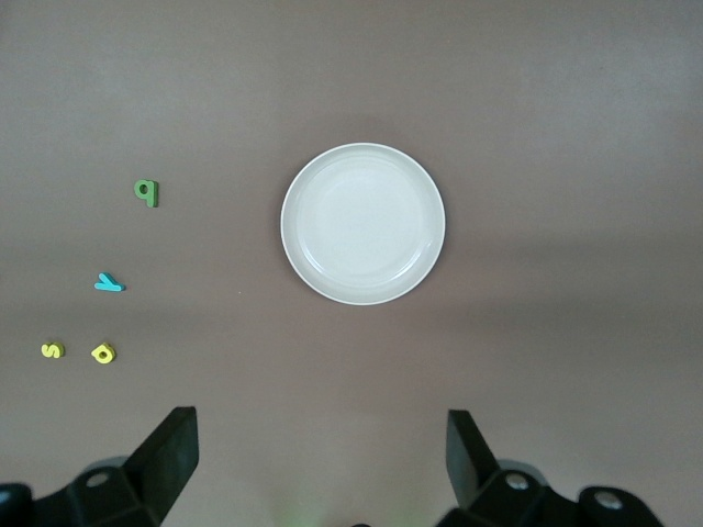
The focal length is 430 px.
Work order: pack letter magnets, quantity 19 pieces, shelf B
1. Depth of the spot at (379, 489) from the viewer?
roughly 63.5 cm
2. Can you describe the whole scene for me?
A plain greyish-brown surface is seen from above, with a round white plate near the middle. Four small letter-shaped pieces in green, blue and yellow are scattered on the left. Two black gripper fingers reach in from the bottom corners.
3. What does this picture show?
A white round plate and a few small colourful letter-shaped pieces lie on a plain greyish-brown surface, with black gripper parts at the bottom edge.
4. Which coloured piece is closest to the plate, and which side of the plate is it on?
The green one, on the left
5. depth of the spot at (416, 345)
roughly 57.6 cm
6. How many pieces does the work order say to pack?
19 pieces
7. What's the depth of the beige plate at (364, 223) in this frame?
roughly 53.2 cm
